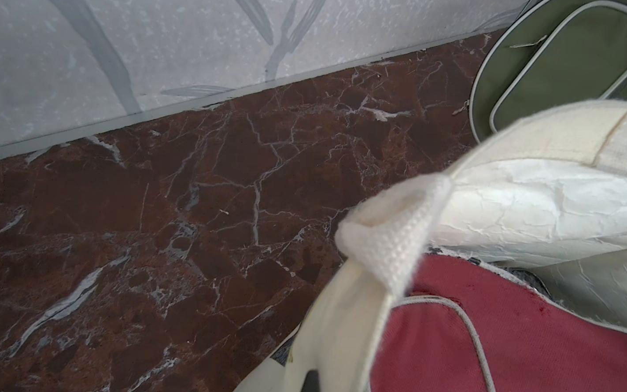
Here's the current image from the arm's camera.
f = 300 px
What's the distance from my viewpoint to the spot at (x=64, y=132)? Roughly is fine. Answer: 39 cm
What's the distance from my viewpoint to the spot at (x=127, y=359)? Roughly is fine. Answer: 29 cm
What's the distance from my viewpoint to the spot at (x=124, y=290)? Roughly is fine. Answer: 32 cm
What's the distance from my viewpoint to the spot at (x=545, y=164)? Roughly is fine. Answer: 12 cm
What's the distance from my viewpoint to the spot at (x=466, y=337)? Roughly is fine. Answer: 22 cm
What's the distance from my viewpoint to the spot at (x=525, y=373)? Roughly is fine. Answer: 21 cm
